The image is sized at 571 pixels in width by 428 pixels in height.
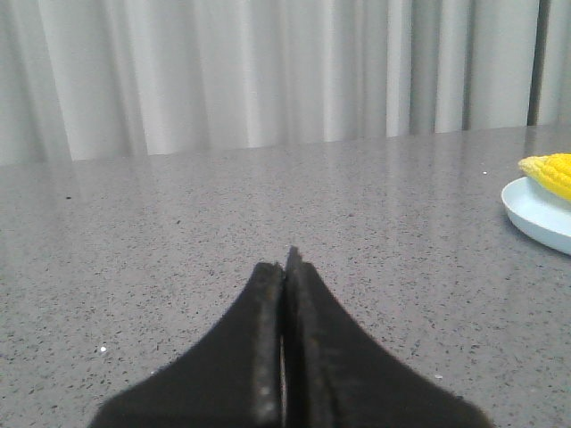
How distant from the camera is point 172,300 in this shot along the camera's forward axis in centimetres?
31.1

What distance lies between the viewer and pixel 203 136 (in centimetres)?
75.7

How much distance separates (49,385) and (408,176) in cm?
42.5

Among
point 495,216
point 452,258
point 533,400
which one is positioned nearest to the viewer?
point 533,400

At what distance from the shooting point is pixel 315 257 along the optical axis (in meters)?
0.36

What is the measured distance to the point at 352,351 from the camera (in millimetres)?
75

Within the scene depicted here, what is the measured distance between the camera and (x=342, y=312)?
0.09m

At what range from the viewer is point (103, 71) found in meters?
0.71

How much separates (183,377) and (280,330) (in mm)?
32

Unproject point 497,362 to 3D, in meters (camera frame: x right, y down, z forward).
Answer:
(0.111, 0.089, 0.232)

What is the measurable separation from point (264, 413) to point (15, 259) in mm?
412

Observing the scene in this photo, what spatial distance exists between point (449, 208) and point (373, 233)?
0.10m

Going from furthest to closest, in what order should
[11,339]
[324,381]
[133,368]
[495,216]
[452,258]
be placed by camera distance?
[495,216] > [452,258] > [11,339] > [133,368] > [324,381]

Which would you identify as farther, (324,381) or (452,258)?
(452,258)

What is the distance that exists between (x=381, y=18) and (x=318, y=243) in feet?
1.59

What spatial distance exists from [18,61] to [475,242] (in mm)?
732

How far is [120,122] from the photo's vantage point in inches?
29.45

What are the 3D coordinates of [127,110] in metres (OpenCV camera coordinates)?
(-0.268, -0.142, 0.741)

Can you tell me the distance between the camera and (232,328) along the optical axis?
0.271 feet

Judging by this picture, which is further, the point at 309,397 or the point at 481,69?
the point at 481,69

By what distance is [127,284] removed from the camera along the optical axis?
33.5 cm

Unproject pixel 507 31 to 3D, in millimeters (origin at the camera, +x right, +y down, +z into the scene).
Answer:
(364, -268, 727)
